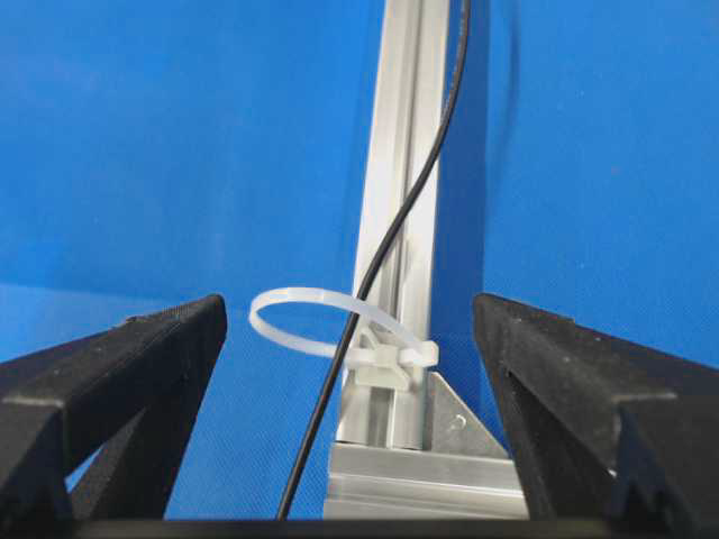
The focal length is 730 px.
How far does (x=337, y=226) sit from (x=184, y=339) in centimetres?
19.8

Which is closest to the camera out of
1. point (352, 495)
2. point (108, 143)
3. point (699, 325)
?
point (352, 495)

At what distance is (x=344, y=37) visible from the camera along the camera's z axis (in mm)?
372

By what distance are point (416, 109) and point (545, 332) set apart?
0.723 feet

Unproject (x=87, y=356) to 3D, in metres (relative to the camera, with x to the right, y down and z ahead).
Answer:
(-0.037, 0.011, 0.102)

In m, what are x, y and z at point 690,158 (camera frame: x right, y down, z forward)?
(0.153, -0.055, 0.332)

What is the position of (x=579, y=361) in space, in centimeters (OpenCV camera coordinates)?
(3.1, 1.1, 10.0)

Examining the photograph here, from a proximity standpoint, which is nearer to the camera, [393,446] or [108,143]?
[393,446]

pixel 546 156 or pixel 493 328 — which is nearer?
pixel 493 328

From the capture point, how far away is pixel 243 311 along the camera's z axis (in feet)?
0.99

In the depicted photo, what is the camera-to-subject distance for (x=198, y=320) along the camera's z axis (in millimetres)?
135

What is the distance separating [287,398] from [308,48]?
0.18 meters

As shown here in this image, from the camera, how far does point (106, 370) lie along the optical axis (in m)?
0.10

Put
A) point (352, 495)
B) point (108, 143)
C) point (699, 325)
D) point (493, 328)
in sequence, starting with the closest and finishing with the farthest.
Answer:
1. point (493, 328)
2. point (352, 495)
3. point (699, 325)
4. point (108, 143)

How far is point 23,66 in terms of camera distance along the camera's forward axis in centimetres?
37.0

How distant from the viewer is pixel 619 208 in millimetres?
321

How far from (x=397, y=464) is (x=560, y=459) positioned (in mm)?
127

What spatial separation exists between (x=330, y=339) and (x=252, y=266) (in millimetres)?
49

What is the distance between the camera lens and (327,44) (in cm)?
37.1

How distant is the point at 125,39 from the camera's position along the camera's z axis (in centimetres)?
37.7

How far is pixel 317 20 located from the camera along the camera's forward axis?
14.89 inches

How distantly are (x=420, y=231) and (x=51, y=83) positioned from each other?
209 mm
